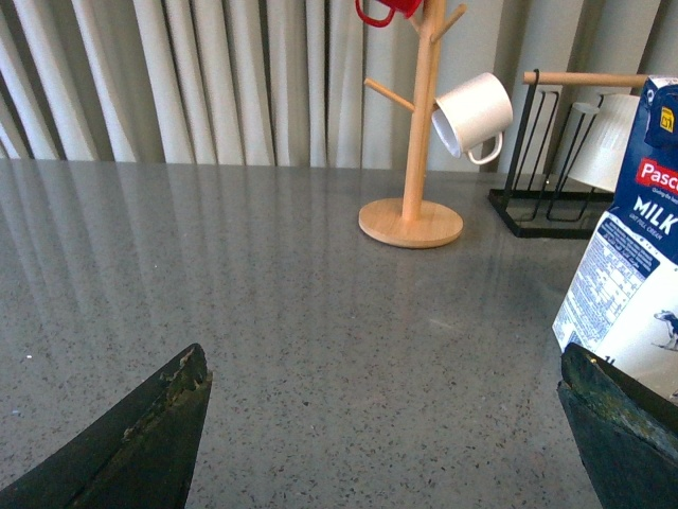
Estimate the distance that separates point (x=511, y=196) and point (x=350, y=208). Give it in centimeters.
24.4 cm.
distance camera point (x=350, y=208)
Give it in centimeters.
58.1 cm.
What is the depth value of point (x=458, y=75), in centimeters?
64.3 cm.
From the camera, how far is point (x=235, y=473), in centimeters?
23.4 cm.
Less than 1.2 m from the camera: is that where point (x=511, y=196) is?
Yes.
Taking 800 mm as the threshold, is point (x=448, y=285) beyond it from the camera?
No.
